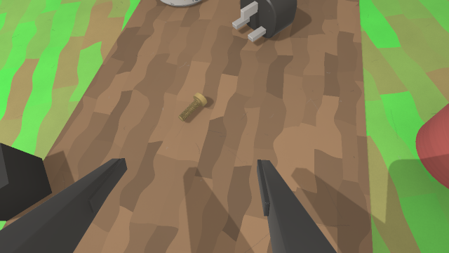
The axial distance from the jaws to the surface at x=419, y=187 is 21mm.
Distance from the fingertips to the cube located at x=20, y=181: 113mm.
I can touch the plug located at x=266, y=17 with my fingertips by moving 49mm right, 71mm up and 115mm forward.
